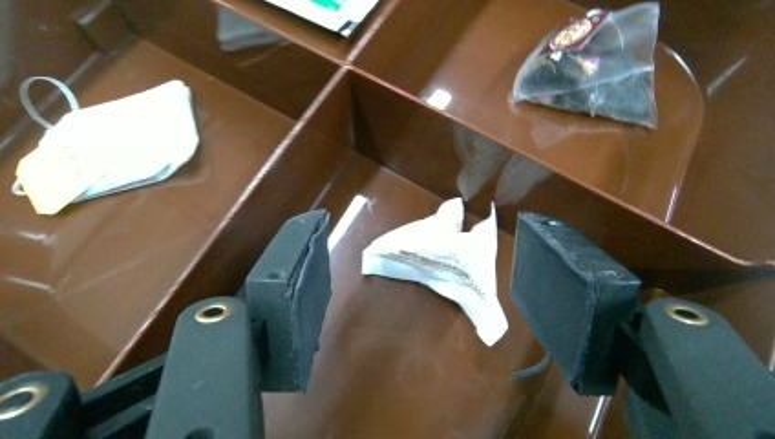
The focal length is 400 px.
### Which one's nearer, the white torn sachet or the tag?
Looks like the white torn sachet.

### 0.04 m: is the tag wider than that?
no

